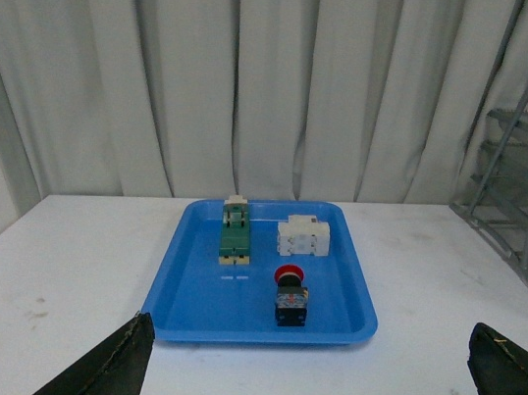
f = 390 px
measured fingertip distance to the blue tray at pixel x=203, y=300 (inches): 16.2
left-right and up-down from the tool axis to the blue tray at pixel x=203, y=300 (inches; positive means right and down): -3.6, 9.8
